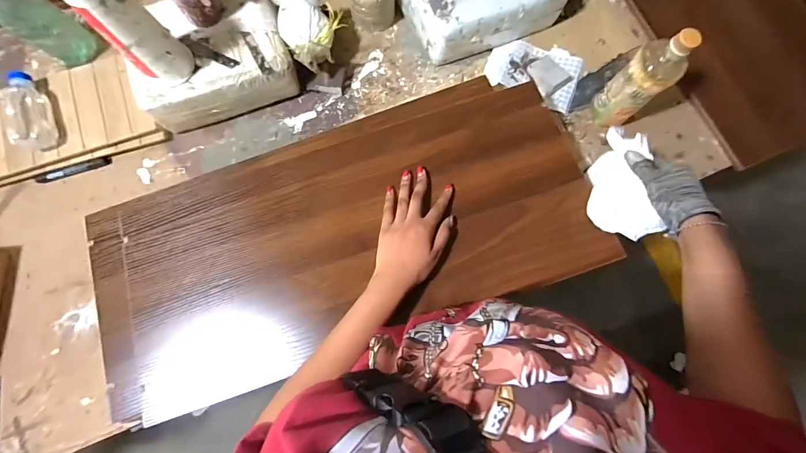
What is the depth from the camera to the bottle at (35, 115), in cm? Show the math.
Edge pixels: (17, 70), (38, 150)
Actual size parallel to the image plane ≈ 15.0 cm
Size in pixels = sqrt((38 - 17)^2 + (150 - 70)^2) = 83 px
Focal length ≈ 340 px
Depth = focal length * actual size / size in pixels = 340 * 15.0 / 83 = 61.4 cm
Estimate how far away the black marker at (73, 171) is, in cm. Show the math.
Edge pixels: (35, 181), (112, 158)
Actual size parallel to the image plane ≈ 14.9 cm
Size in pixels = sqrt((112 - 35)^2 + (181 - 158)^2) = 80 px
Depth = focal length * actual size / size in pixels = 340 * 14.9 / 80 = 63.3 cm
